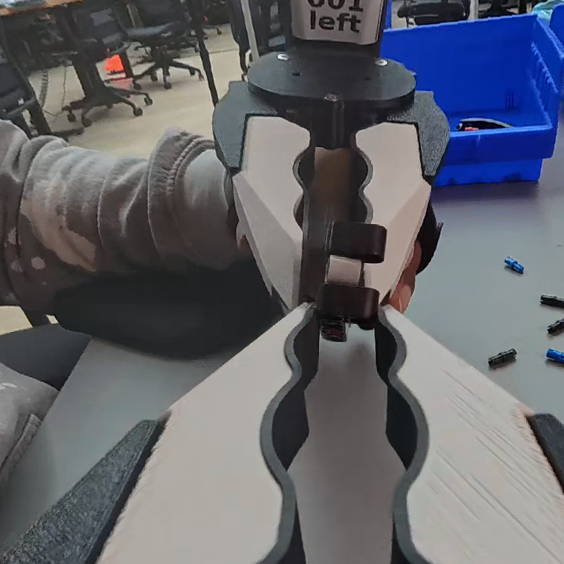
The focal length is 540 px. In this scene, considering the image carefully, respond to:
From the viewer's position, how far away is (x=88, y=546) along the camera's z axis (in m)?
0.07

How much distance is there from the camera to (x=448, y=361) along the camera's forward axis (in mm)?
106

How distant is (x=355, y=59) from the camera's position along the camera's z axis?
26.3 centimetres

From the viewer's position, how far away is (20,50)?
4911 mm

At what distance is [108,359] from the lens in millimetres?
368

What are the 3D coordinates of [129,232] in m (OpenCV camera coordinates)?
(-0.100, -0.030, 0.402)

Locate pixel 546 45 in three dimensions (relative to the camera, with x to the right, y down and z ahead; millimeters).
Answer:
(266, -230, 549)

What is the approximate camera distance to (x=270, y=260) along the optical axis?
17.5 centimetres

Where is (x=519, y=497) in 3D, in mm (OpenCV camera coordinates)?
(35, 32, 72)

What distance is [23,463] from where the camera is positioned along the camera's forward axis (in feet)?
0.97

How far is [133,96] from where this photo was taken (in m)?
5.23

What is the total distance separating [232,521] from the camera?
73 mm
